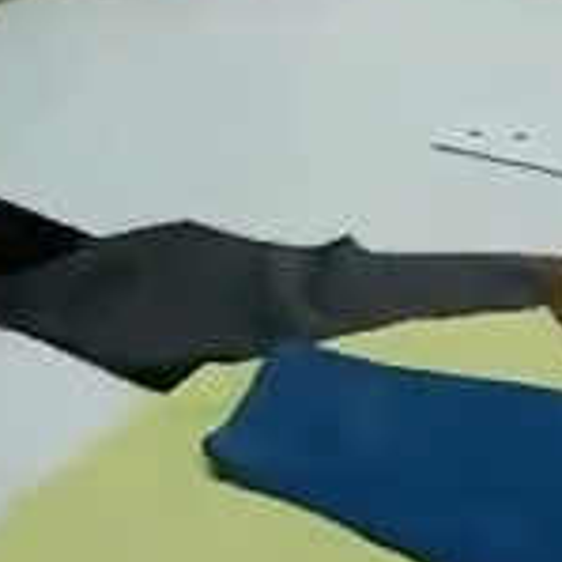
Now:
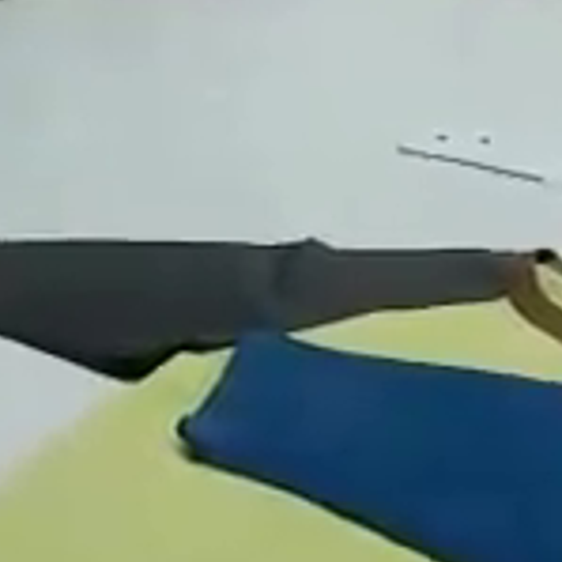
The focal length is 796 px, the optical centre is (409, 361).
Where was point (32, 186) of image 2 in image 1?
[62, 182]
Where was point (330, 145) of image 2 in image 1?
[361, 142]
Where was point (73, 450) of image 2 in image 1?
[97, 467]
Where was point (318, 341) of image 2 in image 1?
[351, 351]
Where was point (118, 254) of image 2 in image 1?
[144, 258]
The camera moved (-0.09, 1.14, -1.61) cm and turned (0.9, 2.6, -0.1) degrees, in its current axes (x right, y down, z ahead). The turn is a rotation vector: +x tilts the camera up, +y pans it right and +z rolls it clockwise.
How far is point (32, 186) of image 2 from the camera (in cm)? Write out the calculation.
Same point in image 1: (62, 182)
Lens distortion: too large to triangulate
Depth by eye ≈ 62.6 cm
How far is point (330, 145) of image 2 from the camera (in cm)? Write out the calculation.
Same point in image 1: (361, 142)
Lens distortion: too large to triangulate
Depth by eye ≈ 62.8 cm
